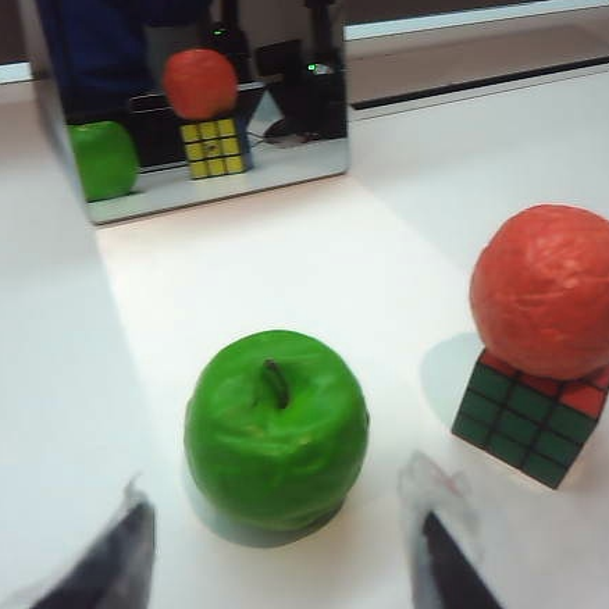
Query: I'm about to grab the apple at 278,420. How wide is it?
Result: Just about 0.073 m.
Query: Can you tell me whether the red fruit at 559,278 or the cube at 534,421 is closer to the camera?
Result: The red fruit is nearer the lens.
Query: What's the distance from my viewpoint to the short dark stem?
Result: 0.260 m.
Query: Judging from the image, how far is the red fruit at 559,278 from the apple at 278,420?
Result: It's about 0.123 m.
